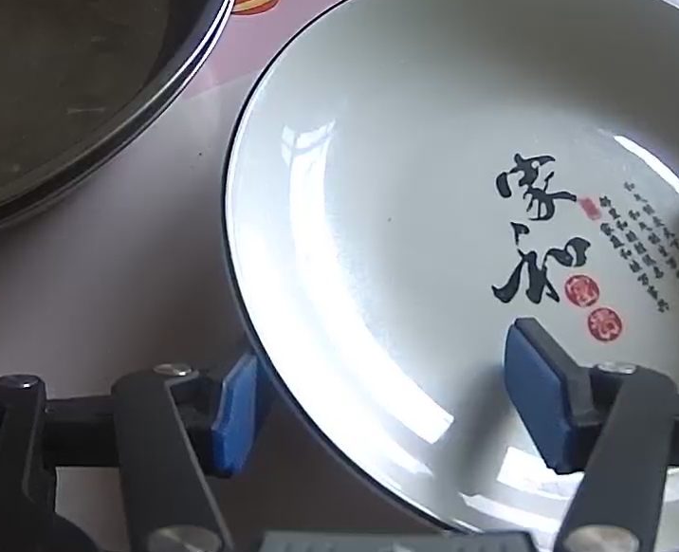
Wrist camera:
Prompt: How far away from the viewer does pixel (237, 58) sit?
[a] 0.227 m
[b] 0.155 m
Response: a

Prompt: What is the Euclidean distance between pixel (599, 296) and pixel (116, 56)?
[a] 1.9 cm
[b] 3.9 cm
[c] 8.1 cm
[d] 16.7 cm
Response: d

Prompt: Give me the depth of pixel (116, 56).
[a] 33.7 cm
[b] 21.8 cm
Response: b

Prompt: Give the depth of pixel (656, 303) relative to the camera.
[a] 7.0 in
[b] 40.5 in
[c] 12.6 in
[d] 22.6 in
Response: a

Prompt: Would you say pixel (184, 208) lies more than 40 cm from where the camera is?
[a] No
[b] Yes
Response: a

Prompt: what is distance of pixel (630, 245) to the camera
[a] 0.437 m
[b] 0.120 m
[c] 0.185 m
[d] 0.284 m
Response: c

